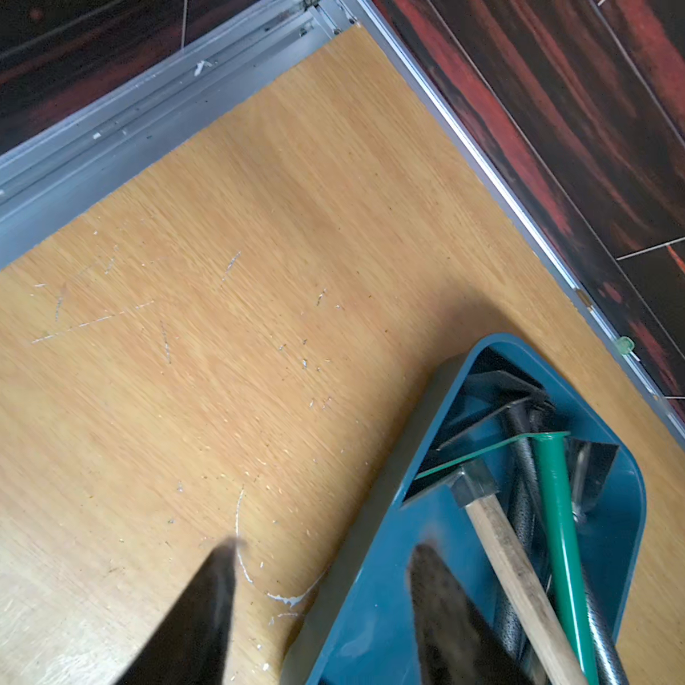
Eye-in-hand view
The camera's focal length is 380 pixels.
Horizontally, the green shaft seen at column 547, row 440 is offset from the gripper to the right.
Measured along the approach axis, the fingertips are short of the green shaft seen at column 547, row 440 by 7.7 in.
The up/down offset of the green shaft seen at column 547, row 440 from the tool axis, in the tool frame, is 5.0 in down.
